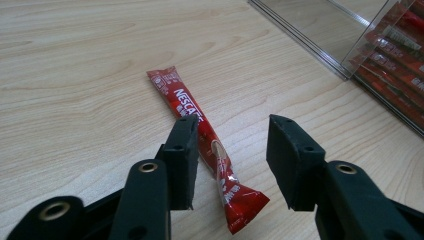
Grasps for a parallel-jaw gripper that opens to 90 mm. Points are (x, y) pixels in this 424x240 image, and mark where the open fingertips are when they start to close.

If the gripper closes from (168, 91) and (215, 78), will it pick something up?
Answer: No

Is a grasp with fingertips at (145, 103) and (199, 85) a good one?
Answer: Yes

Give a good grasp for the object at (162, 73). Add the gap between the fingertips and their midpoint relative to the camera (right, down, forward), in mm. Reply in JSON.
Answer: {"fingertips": [[148, 101], [197, 89]], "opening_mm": 43, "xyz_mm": [-32, -20, 182]}

